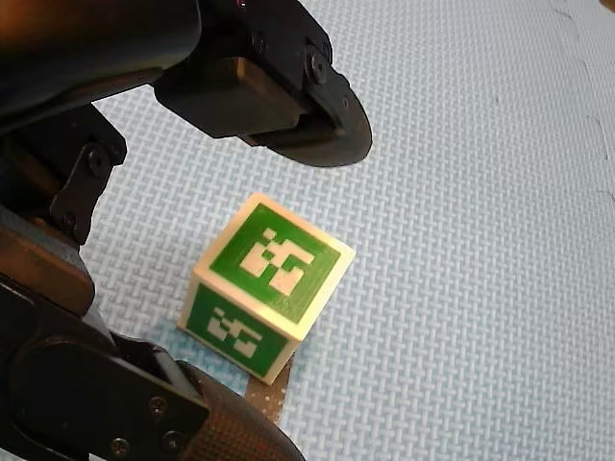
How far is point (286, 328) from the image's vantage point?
0.144 meters

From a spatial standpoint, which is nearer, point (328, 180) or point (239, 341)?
point (239, 341)

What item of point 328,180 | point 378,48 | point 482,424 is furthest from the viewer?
point 378,48

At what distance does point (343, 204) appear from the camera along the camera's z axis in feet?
0.746

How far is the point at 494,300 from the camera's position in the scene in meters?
0.221

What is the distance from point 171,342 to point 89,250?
0.038 meters

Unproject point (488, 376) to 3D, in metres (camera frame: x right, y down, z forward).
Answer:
(0.076, 0.038, 0.203)

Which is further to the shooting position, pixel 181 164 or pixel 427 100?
pixel 427 100

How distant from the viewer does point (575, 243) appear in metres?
0.250

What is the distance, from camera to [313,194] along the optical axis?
226 millimetres

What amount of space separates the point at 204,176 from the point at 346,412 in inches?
3.61

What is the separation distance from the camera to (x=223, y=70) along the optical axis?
0.108 m

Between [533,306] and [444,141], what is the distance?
8.1cm

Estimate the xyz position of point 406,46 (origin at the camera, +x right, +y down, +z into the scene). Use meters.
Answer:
(0.071, -0.105, 0.293)

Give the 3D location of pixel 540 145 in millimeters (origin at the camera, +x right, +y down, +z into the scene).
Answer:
(134, -57, 280)

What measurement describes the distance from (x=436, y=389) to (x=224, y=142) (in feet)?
0.369

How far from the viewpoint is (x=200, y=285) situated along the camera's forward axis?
15.0cm

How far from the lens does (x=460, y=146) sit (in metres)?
0.262

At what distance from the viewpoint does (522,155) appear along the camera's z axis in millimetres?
271

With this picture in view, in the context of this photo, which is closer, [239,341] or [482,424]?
[239,341]

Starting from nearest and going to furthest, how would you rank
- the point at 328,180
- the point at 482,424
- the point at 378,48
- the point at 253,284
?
the point at 253,284
the point at 482,424
the point at 328,180
the point at 378,48

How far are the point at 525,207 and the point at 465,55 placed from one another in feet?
0.326

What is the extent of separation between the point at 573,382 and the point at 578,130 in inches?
6.13
